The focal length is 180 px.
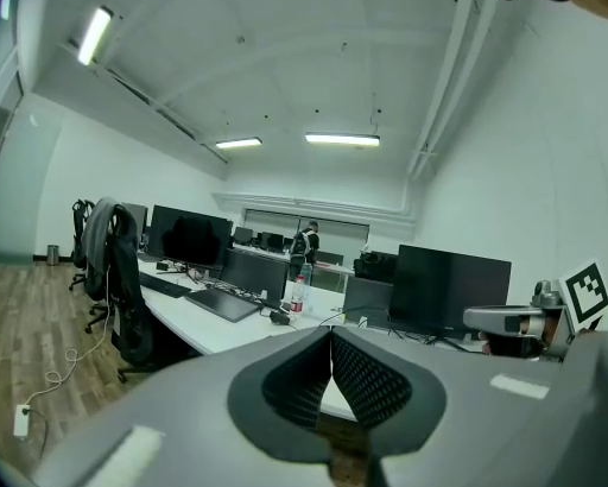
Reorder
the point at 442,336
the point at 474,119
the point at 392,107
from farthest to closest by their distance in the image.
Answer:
the point at 392,107 > the point at 474,119 > the point at 442,336

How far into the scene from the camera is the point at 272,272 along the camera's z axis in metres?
1.094

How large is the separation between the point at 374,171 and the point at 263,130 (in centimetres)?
264.8

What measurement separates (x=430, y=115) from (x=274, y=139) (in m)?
3.294

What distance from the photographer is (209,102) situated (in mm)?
2852

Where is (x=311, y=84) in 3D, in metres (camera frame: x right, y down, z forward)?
(0.046, -2.393, 2.158)

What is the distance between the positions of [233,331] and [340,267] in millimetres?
3076

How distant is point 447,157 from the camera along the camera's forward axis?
2.060 m

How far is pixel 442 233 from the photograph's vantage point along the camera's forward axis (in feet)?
6.634

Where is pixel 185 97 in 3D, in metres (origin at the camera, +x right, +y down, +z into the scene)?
(-2.496, -2.881, 2.709)

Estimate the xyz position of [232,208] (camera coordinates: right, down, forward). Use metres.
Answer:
(-2.140, -1.021, 5.151)

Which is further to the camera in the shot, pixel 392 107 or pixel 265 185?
pixel 265 185

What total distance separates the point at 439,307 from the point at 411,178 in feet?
10.654

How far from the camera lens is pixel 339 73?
1.834m

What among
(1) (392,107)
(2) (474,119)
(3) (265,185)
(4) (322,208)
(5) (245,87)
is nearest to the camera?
(2) (474,119)

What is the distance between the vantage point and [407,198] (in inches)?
120.41

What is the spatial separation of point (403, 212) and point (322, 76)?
2641 mm

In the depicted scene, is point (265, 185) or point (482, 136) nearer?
point (482, 136)

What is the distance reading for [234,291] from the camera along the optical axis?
1.115 meters

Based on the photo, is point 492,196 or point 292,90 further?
point 292,90

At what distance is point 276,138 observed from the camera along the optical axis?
3.747m

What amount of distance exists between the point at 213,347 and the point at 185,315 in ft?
0.857

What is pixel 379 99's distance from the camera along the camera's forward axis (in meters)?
2.060
